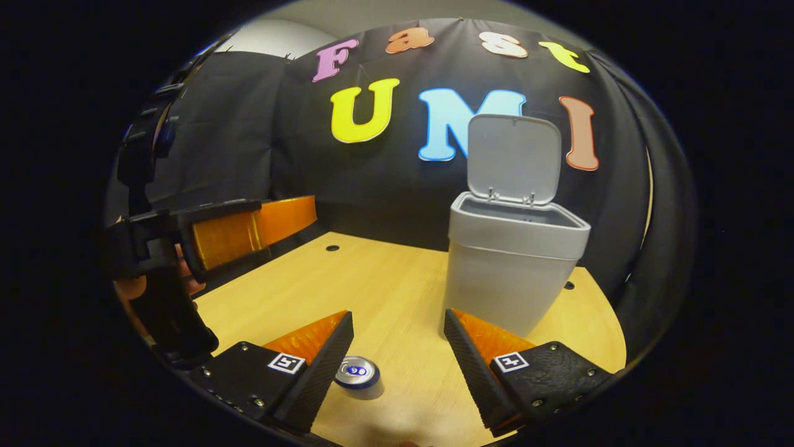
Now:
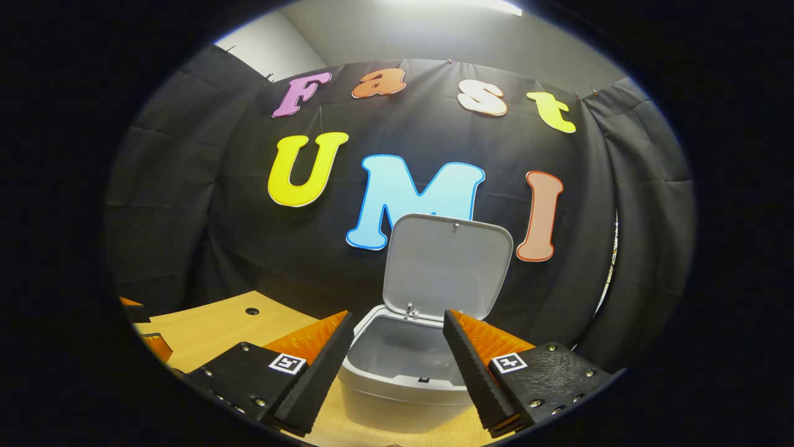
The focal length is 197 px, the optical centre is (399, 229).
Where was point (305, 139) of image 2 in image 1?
[358, 89]
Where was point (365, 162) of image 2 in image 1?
[421, 96]
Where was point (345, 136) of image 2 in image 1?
[396, 81]
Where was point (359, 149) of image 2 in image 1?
[411, 89]
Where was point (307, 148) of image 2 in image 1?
[362, 95]
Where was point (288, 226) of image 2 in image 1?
[359, 160]
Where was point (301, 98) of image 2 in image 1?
[337, 62]
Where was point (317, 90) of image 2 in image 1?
[349, 54]
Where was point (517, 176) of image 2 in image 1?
[552, 99]
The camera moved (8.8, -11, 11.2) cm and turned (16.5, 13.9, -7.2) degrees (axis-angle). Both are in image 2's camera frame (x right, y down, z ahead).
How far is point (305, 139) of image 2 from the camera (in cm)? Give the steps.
Same point in image 1: (358, 89)
Lens distortion: too large to triangulate
Estimated depth ≈ 60.3 cm
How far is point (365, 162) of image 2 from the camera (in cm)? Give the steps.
Same point in image 1: (421, 96)
Lens distortion: too large to triangulate
Estimated depth ≈ 55.9 cm
